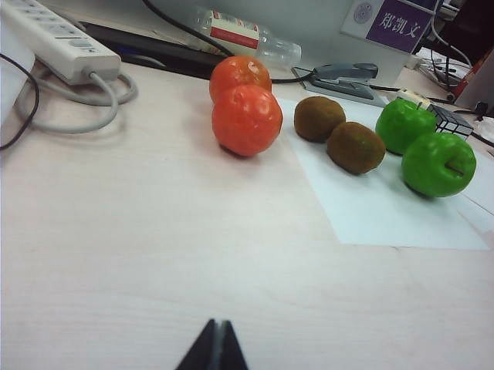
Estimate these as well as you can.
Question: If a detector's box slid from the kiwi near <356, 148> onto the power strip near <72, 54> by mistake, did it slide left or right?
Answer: left

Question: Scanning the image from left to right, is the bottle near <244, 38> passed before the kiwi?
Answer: yes

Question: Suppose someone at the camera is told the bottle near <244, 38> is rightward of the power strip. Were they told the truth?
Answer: yes

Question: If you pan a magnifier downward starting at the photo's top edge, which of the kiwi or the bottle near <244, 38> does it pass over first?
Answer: the bottle

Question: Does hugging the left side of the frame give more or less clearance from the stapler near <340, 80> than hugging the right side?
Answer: more

